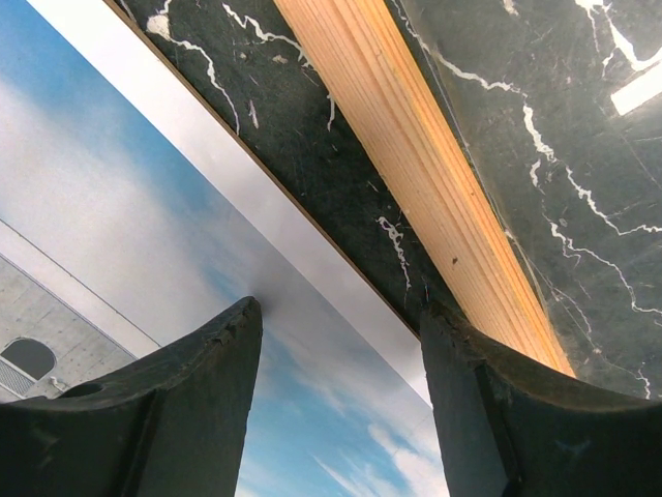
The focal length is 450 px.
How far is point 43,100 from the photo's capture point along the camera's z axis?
124mm

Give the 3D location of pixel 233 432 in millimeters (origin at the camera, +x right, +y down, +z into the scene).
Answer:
(-24, 46, 112)

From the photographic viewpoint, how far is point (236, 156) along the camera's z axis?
12.8 centimetres

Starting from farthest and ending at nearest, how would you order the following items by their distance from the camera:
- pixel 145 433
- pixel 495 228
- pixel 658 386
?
pixel 658 386
pixel 495 228
pixel 145 433

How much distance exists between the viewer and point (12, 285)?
15.4 cm

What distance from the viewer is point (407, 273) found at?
144mm

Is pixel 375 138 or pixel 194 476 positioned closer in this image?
pixel 194 476

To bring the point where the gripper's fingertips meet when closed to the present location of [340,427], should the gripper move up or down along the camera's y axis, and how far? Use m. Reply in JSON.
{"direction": "down", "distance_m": 0.051}

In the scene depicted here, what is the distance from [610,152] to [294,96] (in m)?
0.089

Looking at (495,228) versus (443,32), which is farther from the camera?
(495,228)

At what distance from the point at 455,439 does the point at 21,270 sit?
0.146 m

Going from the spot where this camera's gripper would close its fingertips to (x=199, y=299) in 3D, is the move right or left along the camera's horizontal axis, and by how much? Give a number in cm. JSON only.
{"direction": "left", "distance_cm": 4.7}

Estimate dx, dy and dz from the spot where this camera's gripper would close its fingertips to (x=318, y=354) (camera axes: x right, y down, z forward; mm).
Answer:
(-7, 19, 10)

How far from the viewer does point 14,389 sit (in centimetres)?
17.7

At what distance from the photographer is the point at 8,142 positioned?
131 millimetres

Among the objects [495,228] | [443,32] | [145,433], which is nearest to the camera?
[145,433]

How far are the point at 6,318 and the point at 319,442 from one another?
0.124 metres

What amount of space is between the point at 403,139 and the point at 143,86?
0.071m

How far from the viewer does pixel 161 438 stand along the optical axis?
69 millimetres

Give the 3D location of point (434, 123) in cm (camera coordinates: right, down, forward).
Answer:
(2.8, -3.3, 11.7)

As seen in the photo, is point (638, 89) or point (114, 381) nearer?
point (114, 381)

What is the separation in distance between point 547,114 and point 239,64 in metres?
0.083

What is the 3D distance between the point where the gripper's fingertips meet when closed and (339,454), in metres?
0.073

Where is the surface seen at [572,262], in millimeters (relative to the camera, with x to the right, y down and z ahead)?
(76, 4, 137)

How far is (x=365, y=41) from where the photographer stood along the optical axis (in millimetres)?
109

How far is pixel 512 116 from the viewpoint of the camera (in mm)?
119

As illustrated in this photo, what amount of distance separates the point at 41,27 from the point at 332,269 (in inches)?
3.98
